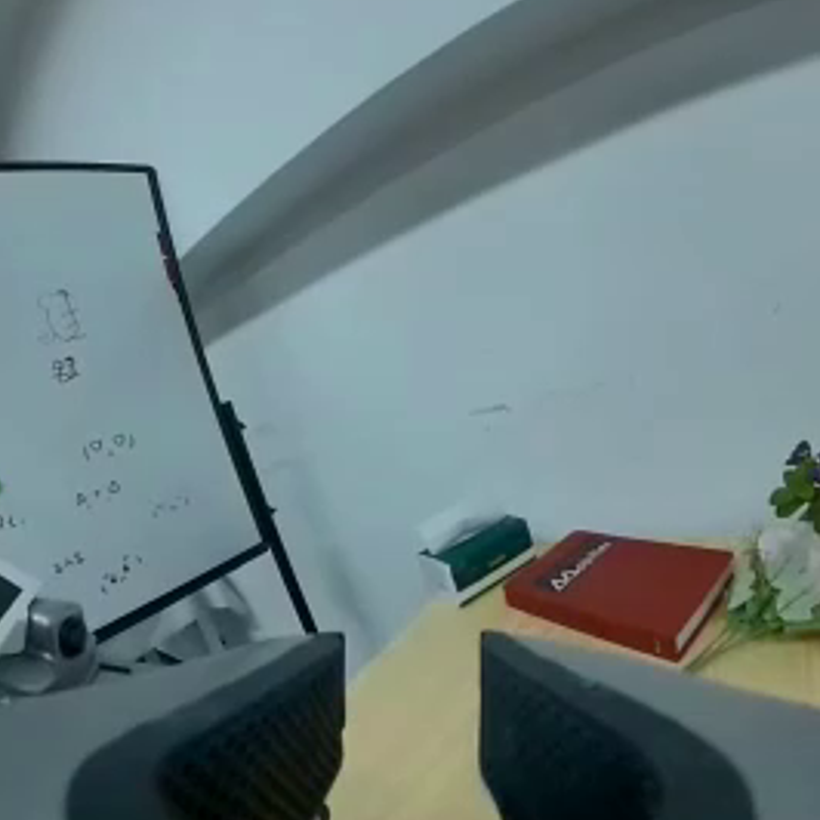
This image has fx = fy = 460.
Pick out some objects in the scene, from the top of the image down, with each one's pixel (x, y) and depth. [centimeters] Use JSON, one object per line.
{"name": "green tissue box", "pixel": [482, 559], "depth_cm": 65.6}
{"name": "red book", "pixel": [639, 596], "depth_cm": 47.2}

